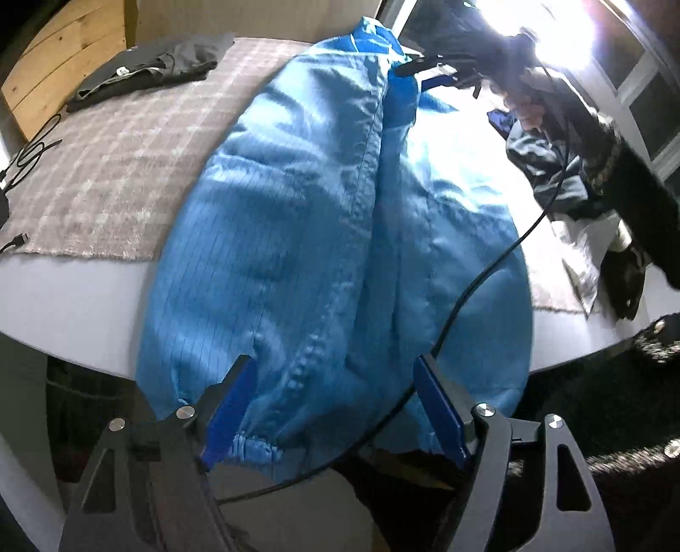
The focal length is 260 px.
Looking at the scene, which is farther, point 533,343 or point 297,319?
point 533,343

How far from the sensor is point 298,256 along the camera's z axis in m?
0.154

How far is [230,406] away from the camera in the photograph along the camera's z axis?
0.080 metres

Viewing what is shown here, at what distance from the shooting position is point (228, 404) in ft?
0.258

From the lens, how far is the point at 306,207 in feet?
0.537

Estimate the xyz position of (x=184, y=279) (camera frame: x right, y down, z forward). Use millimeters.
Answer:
(-85, -4, 127)

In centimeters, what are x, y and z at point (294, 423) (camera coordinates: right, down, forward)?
(-2.4, 7.4, 12.8)

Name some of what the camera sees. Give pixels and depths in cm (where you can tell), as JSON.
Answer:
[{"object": "dark folded garment", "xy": [148, 71]}, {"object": "black cable", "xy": [484, 275]}, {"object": "wooden board", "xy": [63, 55]}, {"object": "shiny blue garment", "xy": [306, 204], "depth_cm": 16.5}]

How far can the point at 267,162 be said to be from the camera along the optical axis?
0.546 feet

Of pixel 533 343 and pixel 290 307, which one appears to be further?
pixel 533 343

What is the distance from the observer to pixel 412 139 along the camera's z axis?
269mm

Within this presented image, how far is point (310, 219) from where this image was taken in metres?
0.162

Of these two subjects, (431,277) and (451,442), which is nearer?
(451,442)

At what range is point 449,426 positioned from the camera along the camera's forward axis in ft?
0.229

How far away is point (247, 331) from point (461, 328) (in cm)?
13.9

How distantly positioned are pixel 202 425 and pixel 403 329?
0.429ft

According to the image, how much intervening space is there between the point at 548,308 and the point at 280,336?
0.320 meters

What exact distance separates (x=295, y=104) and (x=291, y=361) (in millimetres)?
223
